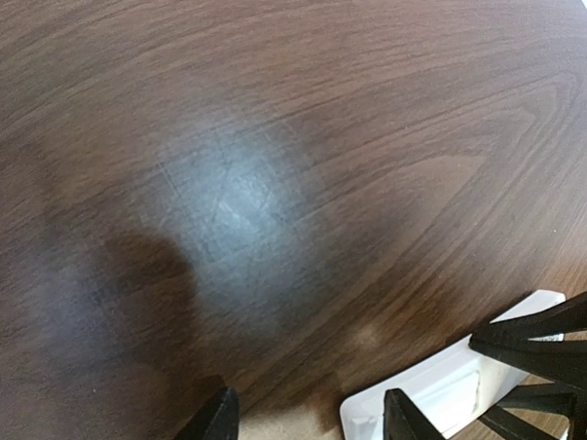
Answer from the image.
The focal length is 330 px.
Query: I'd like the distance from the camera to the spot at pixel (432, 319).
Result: 135 millimeters
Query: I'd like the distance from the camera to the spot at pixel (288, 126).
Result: 121 millimeters
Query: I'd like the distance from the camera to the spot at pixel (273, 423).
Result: 109 millimeters
